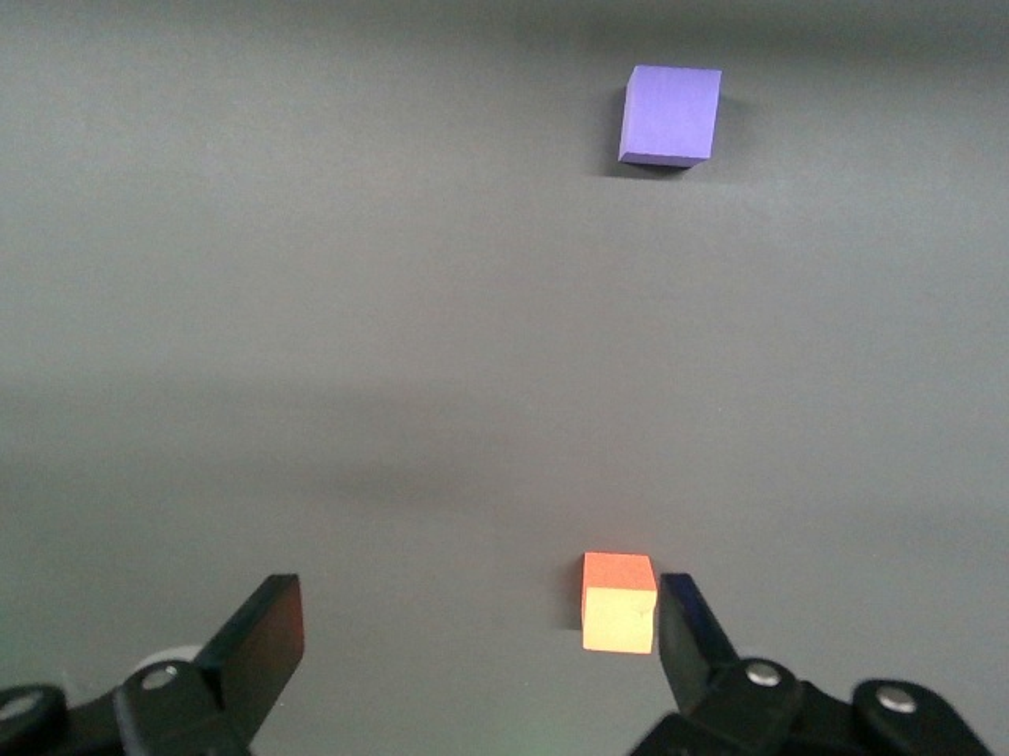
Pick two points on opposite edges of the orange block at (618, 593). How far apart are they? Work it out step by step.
True size: about 8.3 cm
Edges: (616, 650), (621, 554)
Size in pixels = sqrt((621 - 616)^2 + (650 - 554)^2) = 96 px
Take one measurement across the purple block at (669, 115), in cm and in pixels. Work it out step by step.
True size: about 6.4 cm
Edges: (625, 111), (715, 121)
Size in pixels = sqrt((715 - 625)^2 + (121 - 111)^2) = 91 px
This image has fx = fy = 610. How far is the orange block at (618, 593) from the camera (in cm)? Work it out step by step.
Depth = focal length * true size / size in pixels = 610 * 8.3 / 96 = 52.7 cm
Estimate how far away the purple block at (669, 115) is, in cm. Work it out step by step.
Depth = focal length * true size / size in pixels = 610 * 6.4 / 91 = 42.9 cm
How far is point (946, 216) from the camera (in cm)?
48.9
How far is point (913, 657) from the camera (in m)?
0.574
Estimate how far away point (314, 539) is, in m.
0.604
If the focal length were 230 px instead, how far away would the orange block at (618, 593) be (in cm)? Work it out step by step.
Depth = focal length * true size / size in pixels = 230 * 8.3 / 96 = 19.9 cm
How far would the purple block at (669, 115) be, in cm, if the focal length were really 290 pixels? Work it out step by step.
Depth = focal length * true size / size in pixels = 290 * 6.4 / 91 = 20.4 cm
